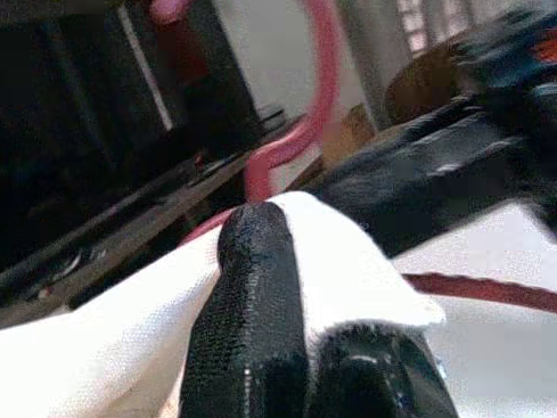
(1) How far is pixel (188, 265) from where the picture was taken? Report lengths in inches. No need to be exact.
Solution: Approximately 4in.
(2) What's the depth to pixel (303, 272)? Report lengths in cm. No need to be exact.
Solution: Approximately 7cm.
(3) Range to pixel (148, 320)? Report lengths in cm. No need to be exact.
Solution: Approximately 9cm.
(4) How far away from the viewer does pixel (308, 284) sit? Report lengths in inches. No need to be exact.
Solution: Approximately 3in.
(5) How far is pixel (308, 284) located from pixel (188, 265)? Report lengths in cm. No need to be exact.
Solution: Approximately 3cm.
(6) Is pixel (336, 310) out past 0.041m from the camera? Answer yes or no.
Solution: Yes.
